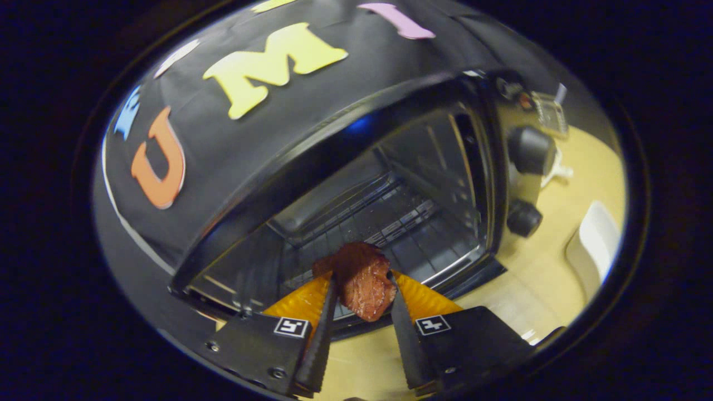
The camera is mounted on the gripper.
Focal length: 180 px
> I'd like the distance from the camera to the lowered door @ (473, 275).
12.9 centimetres
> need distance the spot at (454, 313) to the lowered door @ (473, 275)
8.8 centimetres
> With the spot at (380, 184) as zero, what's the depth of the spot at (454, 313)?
-22.2 centimetres
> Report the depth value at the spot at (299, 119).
37.4 centimetres
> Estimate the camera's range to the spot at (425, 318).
6.6 centimetres
